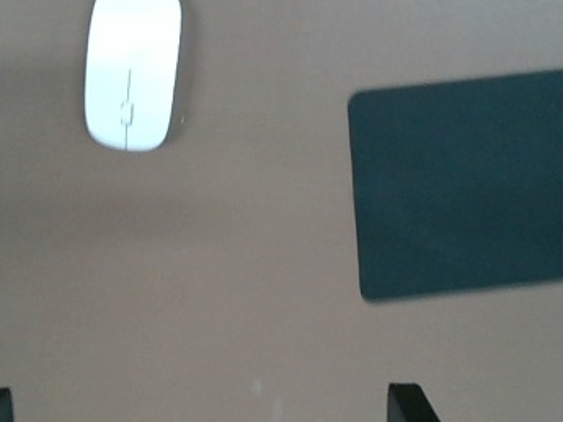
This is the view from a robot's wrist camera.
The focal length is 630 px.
[request] Going by the picture from the wrist, should the gripper shift up or shift down to point at the mouse at x=132, y=65? Answer in JSON.
[reply] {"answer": "up"}
[request] Estimate depth: the mouse at x=132, y=65. I need it in mm. A rough figure will do. Answer in JSON.
[reply] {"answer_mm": 411}
[request] Right or left: which way to slide the gripper toward the mouse at x=132, y=65? Answer in JSON.
[reply] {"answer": "left"}
